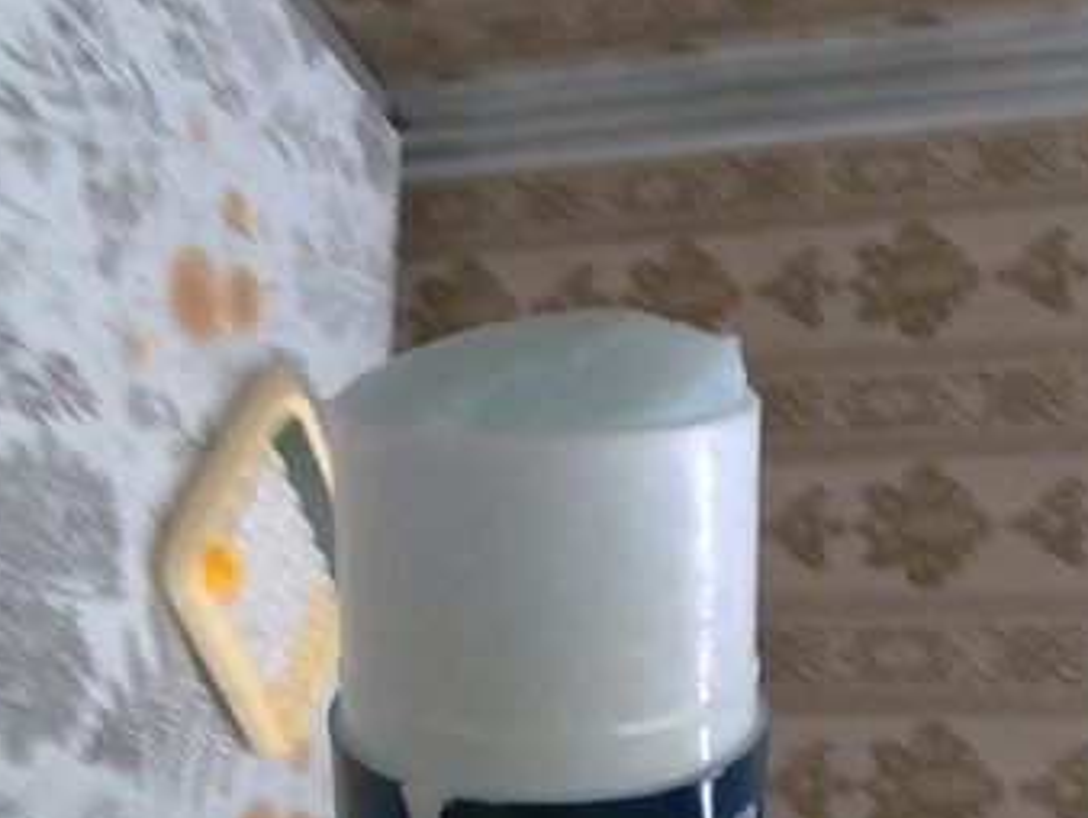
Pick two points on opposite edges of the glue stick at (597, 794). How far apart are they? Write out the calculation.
Real size ≈ 2.3 cm
Opposite edges: (340, 800), (762, 791)
Size in the image = √((762 - 340)² + (800 - 791)²) = 422 px
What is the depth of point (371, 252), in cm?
69.6
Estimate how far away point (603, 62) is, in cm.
74.6
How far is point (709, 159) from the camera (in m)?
0.76
